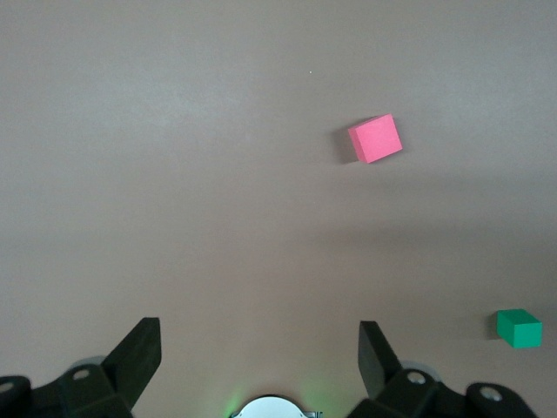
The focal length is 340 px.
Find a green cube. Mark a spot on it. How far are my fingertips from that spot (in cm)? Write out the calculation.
Where the fingertips would meet: at (260, 340), depth ≈ 16.4 cm
Green cube: at (519, 328), depth ≈ 60.7 cm
Ahead = object depth - fingertip depth = 60.7 - 16.4 = 44.3 cm
Right of the fingertips ≈ 44.2 cm
Down from the fingertips ≈ 14.8 cm
Straight-line distance = √(ahead² + right² + down²) = √(44.3² + 44.2² + 14.8²) = 64.3 cm
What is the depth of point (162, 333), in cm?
67.0
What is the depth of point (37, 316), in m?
0.663
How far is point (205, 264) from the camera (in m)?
0.635
